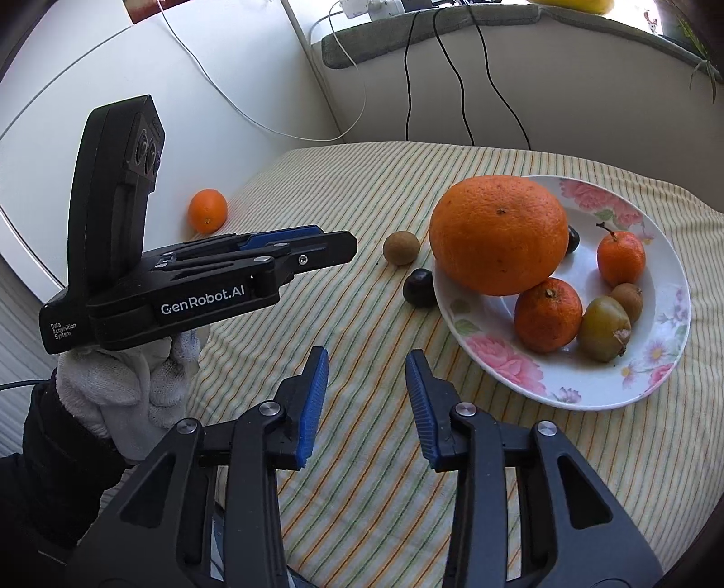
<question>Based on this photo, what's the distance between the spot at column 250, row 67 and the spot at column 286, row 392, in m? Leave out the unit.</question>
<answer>0.537</answer>
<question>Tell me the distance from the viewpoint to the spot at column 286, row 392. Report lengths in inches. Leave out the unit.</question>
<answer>3.4</answer>
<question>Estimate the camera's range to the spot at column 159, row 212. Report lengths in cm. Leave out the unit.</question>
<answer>32.9</answer>
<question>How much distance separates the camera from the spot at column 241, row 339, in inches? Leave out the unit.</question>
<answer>8.1</answer>
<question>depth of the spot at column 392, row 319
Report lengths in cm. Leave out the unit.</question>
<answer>17.7</answer>
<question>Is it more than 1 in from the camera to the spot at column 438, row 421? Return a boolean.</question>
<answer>True</answer>
